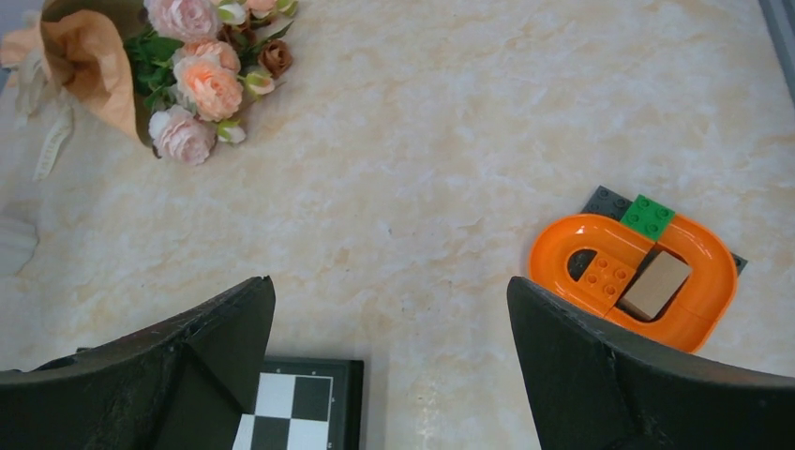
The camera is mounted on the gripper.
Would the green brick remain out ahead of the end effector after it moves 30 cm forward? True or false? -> false
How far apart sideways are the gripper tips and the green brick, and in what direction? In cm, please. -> 21.2 cm right
